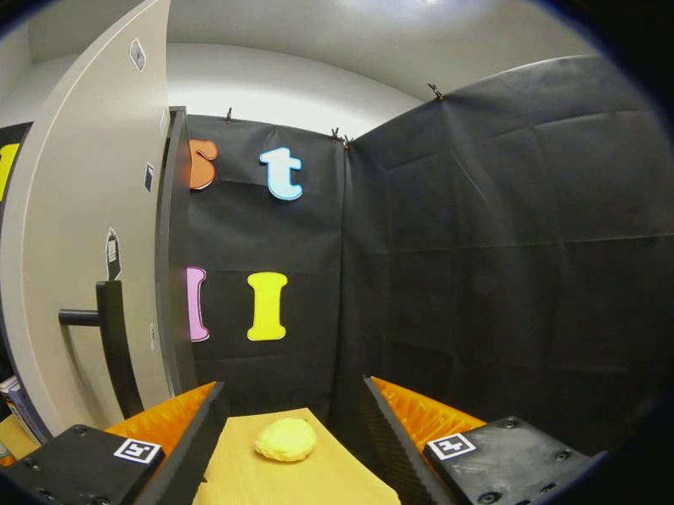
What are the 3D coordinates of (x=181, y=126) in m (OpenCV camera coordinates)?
(-0.256, -0.255, 0.371)

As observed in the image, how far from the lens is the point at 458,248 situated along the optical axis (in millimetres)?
697

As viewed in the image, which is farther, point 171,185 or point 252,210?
point 252,210

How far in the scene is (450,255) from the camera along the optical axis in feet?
2.36

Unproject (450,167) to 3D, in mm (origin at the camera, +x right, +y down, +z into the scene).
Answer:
(331, -273, 708)

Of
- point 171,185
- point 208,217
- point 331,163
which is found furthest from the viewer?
point 331,163

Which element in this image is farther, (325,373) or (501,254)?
(325,373)

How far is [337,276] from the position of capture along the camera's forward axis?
3.651ft

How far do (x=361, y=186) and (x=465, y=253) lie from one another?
512mm

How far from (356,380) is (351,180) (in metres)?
0.91

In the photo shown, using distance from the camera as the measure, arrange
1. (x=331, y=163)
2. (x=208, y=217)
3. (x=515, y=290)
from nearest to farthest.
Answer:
(x=515, y=290) → (x=208, y=217) → (x=331, y=163)

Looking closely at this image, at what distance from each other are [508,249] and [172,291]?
71.3 cm

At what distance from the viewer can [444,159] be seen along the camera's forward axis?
72.0cm

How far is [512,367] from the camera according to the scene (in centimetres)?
52.3

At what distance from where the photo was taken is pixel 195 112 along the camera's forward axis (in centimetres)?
86.8

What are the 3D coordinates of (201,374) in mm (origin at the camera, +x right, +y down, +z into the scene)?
(-481, 516, 827)

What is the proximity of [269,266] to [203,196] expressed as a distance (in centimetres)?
37.4

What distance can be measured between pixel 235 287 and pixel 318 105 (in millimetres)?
1006

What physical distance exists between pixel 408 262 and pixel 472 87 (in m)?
0.66

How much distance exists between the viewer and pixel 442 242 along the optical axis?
742 mm

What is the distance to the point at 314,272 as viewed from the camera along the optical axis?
106.2 centimetres

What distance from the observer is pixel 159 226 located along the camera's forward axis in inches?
13.59
